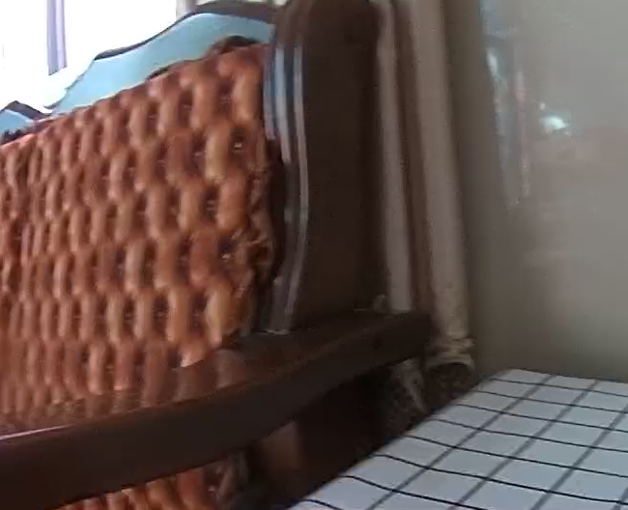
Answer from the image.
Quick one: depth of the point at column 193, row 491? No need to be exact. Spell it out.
twenty-six inches
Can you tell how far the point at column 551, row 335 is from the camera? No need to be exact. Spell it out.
twenty-eight inches
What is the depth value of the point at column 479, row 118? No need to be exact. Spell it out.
twenty-nine inches
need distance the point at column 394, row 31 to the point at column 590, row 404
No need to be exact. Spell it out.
sixteen inches
